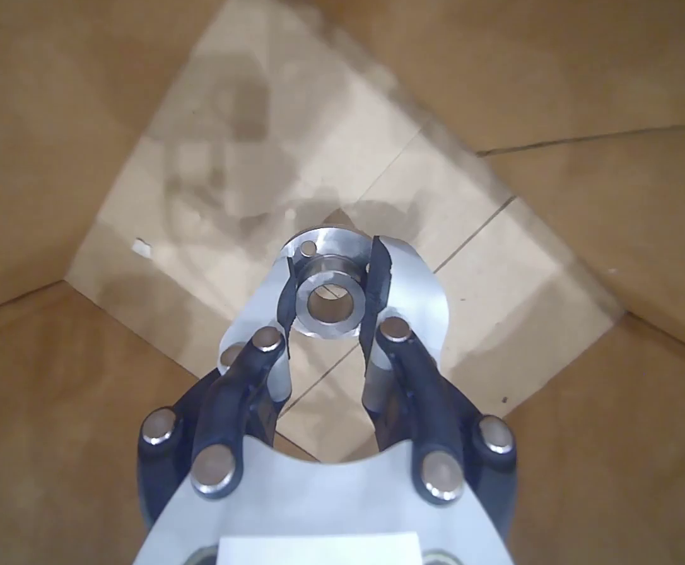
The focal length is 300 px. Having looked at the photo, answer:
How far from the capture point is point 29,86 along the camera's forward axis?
0.083 metres

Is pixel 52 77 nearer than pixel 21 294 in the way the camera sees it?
Yes

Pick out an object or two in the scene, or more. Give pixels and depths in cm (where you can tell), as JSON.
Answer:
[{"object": "small metal ring", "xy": [327, 304]}, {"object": "tiny white scrap", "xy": [142, 249], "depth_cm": 17.7}]

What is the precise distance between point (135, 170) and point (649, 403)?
0.973 ft

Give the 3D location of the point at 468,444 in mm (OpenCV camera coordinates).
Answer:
(28, 37, 70)

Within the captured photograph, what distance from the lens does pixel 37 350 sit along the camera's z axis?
14.7cm

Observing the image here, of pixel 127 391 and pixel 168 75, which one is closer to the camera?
pixel 168 75

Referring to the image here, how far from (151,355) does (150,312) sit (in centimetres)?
2.9

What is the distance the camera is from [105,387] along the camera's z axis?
0.161m

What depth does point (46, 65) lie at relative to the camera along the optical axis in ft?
0.274

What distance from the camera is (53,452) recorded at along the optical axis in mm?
124

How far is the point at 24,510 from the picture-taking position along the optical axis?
104 millimetres

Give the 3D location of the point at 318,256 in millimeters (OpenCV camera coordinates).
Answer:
(-12, -11, 131)

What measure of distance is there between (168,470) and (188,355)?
0.156 metres

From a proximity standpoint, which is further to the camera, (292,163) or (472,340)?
(472,340)

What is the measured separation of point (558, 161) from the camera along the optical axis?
10.1cm

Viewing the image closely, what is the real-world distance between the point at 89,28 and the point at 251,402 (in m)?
0.130

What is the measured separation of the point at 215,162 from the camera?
15.8 centimetres
